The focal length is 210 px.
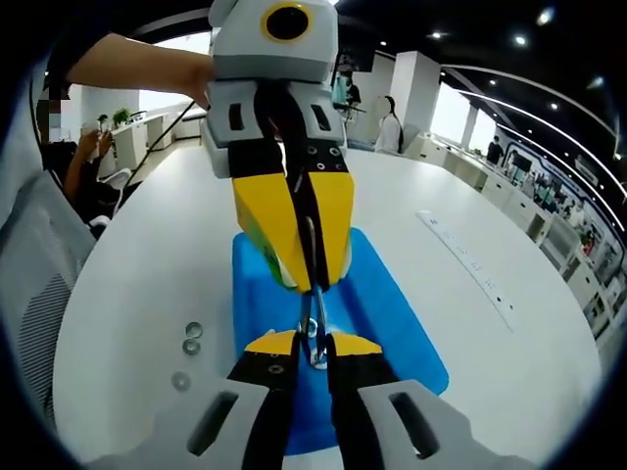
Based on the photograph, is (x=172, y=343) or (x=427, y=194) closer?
(x=172, y=343)

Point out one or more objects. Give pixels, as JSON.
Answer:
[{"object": "tweezers", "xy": [318, 324]}]

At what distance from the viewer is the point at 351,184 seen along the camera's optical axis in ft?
0.30

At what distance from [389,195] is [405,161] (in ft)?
1.48

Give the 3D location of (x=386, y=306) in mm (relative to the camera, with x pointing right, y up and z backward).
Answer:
(59, -56, -158)

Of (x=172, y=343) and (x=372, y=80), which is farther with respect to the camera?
(x=372, y=80)

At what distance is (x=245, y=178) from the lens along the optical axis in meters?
0.08

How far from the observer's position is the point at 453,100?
3.43 m

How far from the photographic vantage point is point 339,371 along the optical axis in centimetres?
7.0

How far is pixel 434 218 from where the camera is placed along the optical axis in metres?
0.38

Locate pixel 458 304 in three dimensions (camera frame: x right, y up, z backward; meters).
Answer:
(0.180, -0.082, -0.208)

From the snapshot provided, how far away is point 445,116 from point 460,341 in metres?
5.57

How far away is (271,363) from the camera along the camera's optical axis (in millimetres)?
72

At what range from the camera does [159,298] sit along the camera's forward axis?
0.16 m

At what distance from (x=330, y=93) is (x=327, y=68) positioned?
2.0cm

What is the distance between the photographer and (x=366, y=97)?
138.89 inches

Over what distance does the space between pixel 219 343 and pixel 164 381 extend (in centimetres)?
6.4
